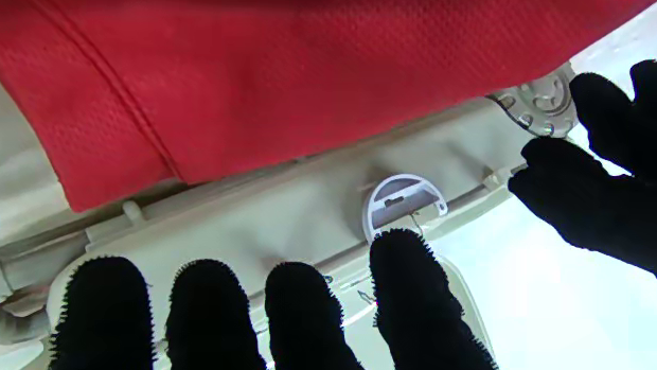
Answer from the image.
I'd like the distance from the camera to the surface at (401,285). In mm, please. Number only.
111
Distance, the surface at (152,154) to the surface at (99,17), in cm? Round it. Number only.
4
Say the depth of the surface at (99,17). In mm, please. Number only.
115
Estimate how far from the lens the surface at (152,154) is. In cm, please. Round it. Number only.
14
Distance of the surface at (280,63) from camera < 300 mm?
yes
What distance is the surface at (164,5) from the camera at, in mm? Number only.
118
